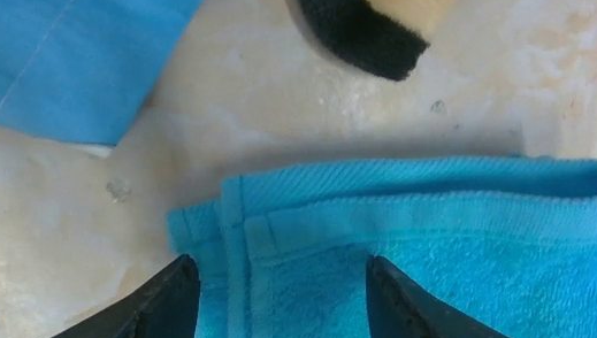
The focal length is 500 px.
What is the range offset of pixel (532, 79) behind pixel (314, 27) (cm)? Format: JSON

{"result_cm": 2.7}

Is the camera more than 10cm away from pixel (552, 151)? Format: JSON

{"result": true}

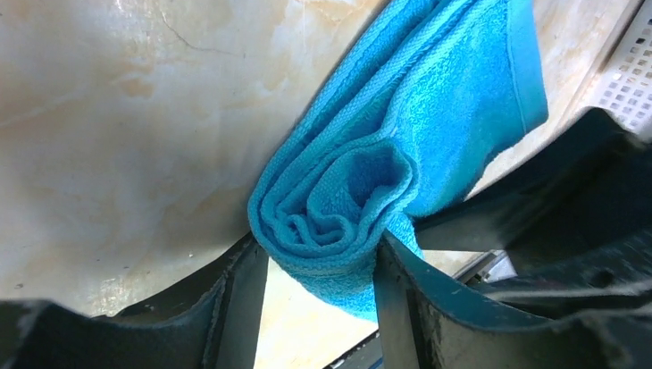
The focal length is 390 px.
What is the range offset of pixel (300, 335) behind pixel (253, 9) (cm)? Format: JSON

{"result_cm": 13.1}

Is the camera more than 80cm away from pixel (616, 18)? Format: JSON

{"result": false}

